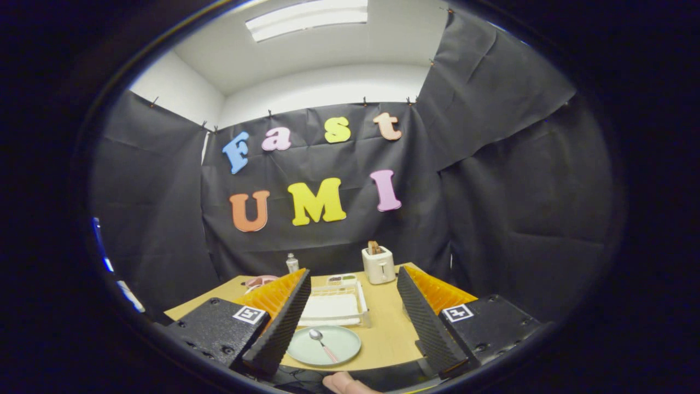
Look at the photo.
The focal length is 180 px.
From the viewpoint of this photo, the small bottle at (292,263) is 78 centimetres away.
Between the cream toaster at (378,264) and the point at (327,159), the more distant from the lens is the point at (327,159).
